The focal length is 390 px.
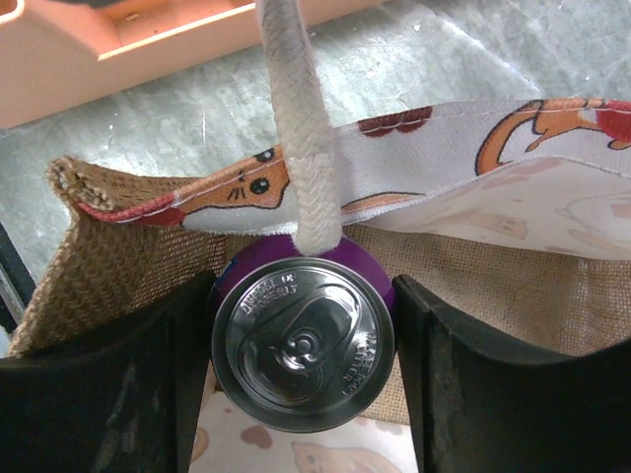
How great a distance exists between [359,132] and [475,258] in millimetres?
170

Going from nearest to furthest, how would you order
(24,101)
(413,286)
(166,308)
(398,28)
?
(166,308) → (413,286) → (24,101) → (398,28)

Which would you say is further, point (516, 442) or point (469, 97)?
point (469, 97)

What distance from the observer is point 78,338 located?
84 millimetres

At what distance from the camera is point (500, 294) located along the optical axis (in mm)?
228

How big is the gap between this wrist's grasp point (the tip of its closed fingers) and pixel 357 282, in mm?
45

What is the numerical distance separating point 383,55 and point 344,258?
151mm

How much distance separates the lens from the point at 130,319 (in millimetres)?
95

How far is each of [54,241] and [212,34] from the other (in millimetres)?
146

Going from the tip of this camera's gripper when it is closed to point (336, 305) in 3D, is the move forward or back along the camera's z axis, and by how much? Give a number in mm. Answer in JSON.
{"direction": "back", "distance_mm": 43}

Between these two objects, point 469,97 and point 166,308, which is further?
point 469,97

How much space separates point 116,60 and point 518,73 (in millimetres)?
209

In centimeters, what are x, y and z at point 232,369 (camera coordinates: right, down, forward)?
(-2.5, 3.7, 10.5)

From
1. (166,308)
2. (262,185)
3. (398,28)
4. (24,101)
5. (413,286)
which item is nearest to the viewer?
(262,185)

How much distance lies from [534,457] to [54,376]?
0.07 meters

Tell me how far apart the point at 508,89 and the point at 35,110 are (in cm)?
25.6

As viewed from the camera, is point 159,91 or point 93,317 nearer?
point 93,317

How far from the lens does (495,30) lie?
0.21 metres

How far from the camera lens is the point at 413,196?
9.4 cm

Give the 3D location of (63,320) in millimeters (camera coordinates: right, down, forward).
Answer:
(-53, 18, 78)

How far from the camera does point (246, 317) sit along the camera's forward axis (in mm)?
104

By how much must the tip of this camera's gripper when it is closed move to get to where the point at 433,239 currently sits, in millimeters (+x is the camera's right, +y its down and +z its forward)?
(66, -13, 72)

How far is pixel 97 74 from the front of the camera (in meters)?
0.18

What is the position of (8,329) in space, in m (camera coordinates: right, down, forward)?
(-0.185, 0.057, 0.226)

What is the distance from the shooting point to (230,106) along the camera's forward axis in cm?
21.4

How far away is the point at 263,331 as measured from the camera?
104mm

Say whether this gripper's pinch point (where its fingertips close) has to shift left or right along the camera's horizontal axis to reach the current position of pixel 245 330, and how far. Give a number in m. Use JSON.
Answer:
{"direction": "left", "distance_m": 0.018}
